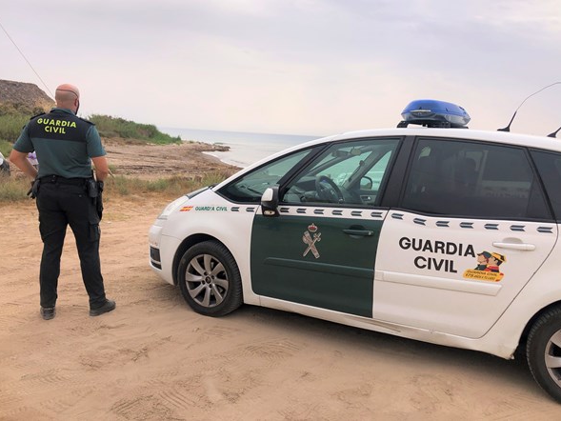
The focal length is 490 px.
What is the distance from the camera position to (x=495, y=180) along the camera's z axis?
3285 millimetres

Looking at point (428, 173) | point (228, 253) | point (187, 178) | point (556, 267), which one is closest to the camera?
point (556, 267)

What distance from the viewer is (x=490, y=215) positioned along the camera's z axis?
3.22 m

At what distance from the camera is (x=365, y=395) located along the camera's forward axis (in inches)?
124

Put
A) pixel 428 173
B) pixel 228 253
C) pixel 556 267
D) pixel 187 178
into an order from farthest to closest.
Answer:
pixel 187 178, pixel 228 253, pixel 428 173, pixel 556 267

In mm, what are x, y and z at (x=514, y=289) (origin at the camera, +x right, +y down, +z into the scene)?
(1484, 498, 3097)

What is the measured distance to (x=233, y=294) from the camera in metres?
4.23

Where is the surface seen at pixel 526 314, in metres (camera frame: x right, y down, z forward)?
(1.55, 0.66, 3.08)

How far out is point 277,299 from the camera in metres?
4.02

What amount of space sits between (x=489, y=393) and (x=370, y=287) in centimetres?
102

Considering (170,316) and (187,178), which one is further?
(187,178)

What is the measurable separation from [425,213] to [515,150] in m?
0.73

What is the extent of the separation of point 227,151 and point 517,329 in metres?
47.8

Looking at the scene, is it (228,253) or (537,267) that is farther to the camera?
(228,253)

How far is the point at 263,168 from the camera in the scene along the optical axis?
425 cm

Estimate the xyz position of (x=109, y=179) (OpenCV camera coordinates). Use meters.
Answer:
(-4.32, -0.78, 12.40)

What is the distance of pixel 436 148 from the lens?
3535 millimetres

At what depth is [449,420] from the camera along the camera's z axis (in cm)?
288

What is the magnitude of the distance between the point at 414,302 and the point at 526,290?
2.33 ft

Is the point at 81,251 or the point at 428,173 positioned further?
the point at 81,251

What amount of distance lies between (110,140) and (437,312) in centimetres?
3443

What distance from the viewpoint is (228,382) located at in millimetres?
3268

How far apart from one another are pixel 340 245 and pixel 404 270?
501 mm
